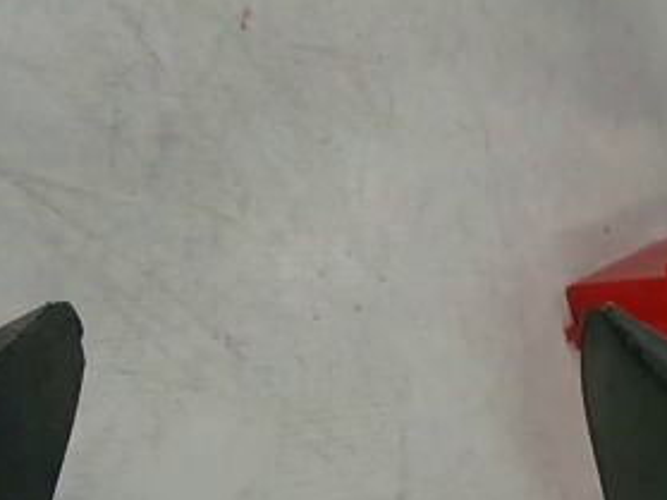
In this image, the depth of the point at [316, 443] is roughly 41 centimeters.
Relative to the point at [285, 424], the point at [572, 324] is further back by 11 centimeters.
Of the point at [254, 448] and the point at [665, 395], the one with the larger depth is the point at [254, 448].
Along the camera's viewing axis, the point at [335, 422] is 42 centimeters out.
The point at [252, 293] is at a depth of 40 centimeters.
